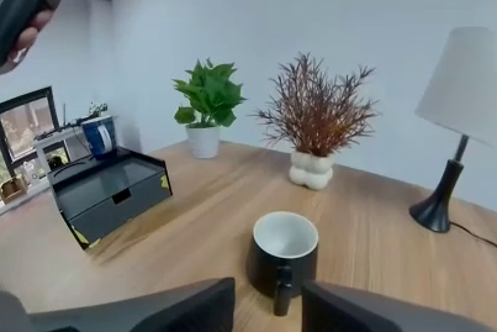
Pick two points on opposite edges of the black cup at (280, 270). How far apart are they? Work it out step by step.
Actual span ≈ 11.4 cm
Edges: (274, 312), (290, 212)
Apparent span = √((290 - 274)² + (312 - 212)²) = 101 px
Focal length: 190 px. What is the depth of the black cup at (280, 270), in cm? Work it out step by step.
Distance = focal length × actual span / apparent span = 190 × 11.4 / 101 = 21.4 cm
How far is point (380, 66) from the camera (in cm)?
66.6
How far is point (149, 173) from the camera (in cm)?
32.4
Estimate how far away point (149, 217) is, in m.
0.299
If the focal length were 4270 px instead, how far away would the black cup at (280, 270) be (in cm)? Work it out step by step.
Distance = focal length × actual span / apparent span = 4270 × 11.4 / 101 = 482.0 cm
